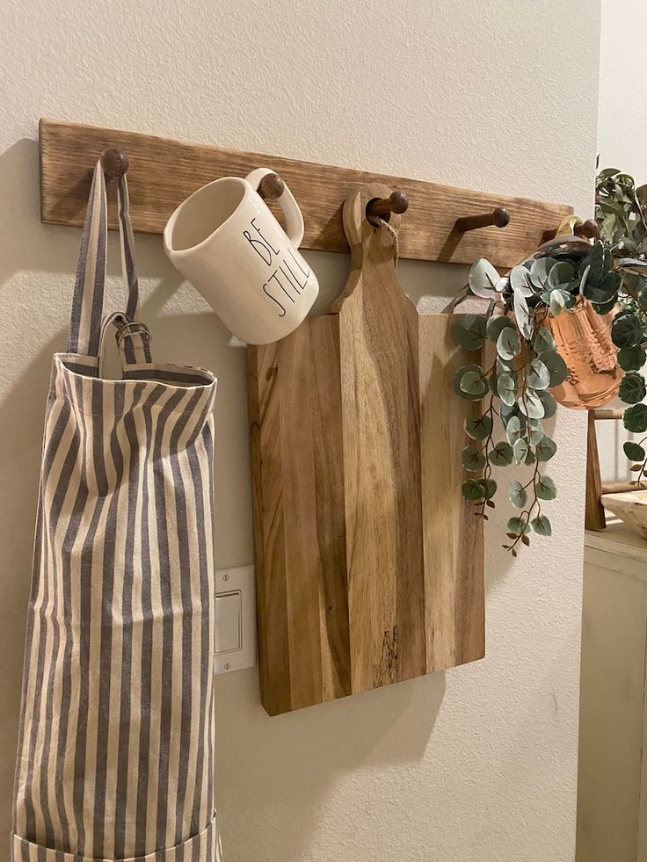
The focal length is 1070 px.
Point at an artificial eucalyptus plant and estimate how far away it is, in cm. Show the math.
Pixel: (521, 373)
Edges: (505, 547), (556, 244)
Size in pixels = √((556 − 505)² + (547 − 244)²) = 307 px
Actual size ≈ 32.5 cm
Depth = focal length × actual size / size in pixels = 1070 × 32.5 / 307 = 113.3 cm
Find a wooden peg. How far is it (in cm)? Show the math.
Pixel: (483, 220)
Edges: (454, 226), (509, 214)
Size in pixels = √((509 − 454)² + (226 − 214)²) = 56 px
Actual size ≈ 6.1 cm
Depth = focal length × actual size / size in pixels = 1070 × 6.1 / 56 = 116.6 cm
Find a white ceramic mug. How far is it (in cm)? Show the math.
Pixel: (244, 257)
Edges: (202, 187), (290, 331)
Size in pixels = √((290 − 202)² + (331 − 187)²) = 169 px
Actual size ≈ 15.0 cm
Depth = focal length × actual size / size in pixels = 1070 × 15.0 / 169 = 95.0 cm
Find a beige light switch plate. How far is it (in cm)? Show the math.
Pixel: (235, 619)
Edges: (234, 670), (236, 567)
Size in pixels = √((236 − 234)² + (670 − 567)²) = 103 px
Actual size ≈ 10.3 cm
Depth = focal length × actual size / size in pixels = 1070 × 10.3 / 103 = 107.0 cm
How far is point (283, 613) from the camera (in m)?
1.071
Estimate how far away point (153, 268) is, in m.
1.010
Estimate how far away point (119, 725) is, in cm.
90.3
